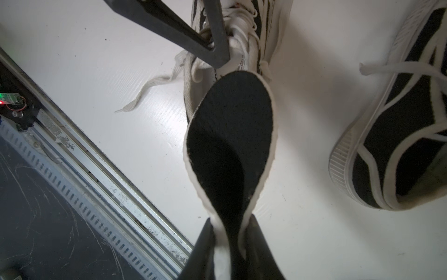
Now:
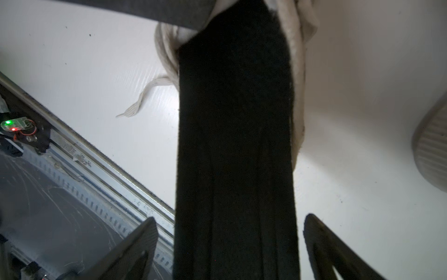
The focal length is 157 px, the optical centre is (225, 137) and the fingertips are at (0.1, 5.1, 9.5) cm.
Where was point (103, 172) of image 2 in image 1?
[85, 156]
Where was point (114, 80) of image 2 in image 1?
[119, 78]
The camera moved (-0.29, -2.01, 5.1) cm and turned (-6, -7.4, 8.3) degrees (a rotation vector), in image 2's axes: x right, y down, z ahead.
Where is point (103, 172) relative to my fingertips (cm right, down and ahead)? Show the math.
In image 1: (85, 156)
Lens distortion: small
Without the rotation = (85, 156) rotated by (6, 7.4, -8.3) degrees = (122, 155)
Parallax in x = 122 - 103 = 19 px
Pixels from centre = 122 - 225 = -103 px
Depth = (focal length * move right - pixels from centre * move ahead) / parallax = (157 * (-0.29) - (-103) * 5.1) / 19 = (-45.53 - (-525.3)) / 19 = 479.77 / 19 = 25.3 cm
Right of the camera: about -19.9 cm
Down from the camera: about 5.2 cm
From the fingertips = (right, down, depth) - fingertips = (-19.9, 5.2, 25.3) - (0.1, 5.1, 9.5) = (-20.0, 0.1, 15.8) cm
Between the fingers? no
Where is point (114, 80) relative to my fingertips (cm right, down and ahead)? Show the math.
In image 1: (119, 78)
Lens distortion: small
Without the rotation = (119, 78) rotated by (6, 7.4, -8.3) degrees = (135, 78)
Parallax in x = 135 - 114 = 21 px
Pixels from centre = 135 - 225 = -90 px
Depth = (focal length * move right - pixels from centre * move ahead) / parallax = (157 * (-0.29) - (-90) * 5.1) / 21 = (-45.53 - (-459)) / 21 = 413.47 / 21 = 19.7 cm
Right of the camera: about -14.0 cm
Down from the camera: about -6.7 cm
From the fingertips = (right, down, depth) - fingertips = (-14.0, -6.7, 19.7) - (0.1, 5.1, 9.5) = (-14.1, -11.8, 10.2) cm
Between the fingers? no
